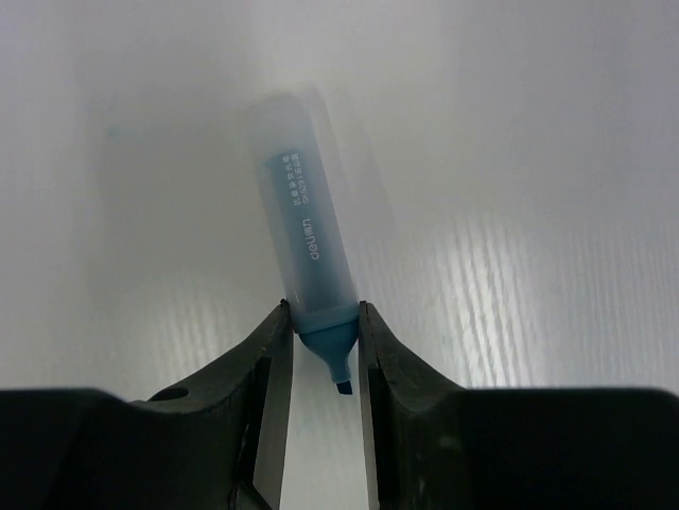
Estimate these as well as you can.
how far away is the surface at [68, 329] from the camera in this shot Somewhere near 16.2 cm.
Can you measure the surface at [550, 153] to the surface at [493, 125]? Around 2.3 cm.
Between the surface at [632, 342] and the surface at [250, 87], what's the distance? Straight line: 17.4 cm.
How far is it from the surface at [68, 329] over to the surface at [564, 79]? The distance is about 21.0 cm.
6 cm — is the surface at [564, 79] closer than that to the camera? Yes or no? no
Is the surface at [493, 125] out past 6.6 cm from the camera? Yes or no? yes
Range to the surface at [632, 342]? Its depth is about 16.0 cm.
